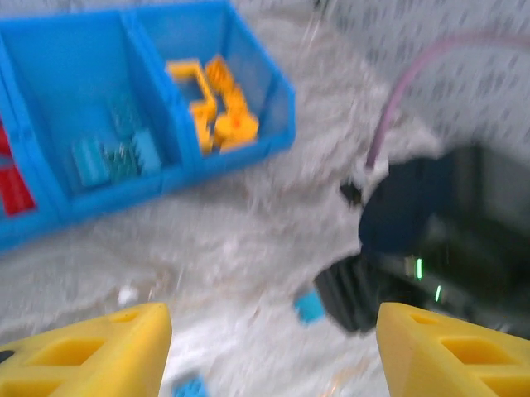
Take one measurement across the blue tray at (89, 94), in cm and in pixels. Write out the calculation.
True size ≈ 31.2 cm
Edges: (8, 134), (294, 106)
Size in the image = √((294 - 8)² + (134 - 106)²) = 287 px
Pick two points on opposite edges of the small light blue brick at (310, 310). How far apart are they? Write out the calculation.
True size ≈ 3.3 cm
Edges: (304, 294), (315, 321)
Size in the image = √((315 - 304)² + (321 - 294)²) = 29 px
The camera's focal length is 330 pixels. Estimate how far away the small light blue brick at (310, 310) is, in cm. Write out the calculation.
Distance from the camera = focal length · true size / size in the image = 330 · 3.3 / 29 = 37.6 cm
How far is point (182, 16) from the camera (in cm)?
46.2
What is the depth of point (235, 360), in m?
0.36
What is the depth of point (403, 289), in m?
0.23
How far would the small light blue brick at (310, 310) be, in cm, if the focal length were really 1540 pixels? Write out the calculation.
Distance from the camera = focal length · true size / size in the image = 1540 · 3.3 / 29 = 175.2 cm
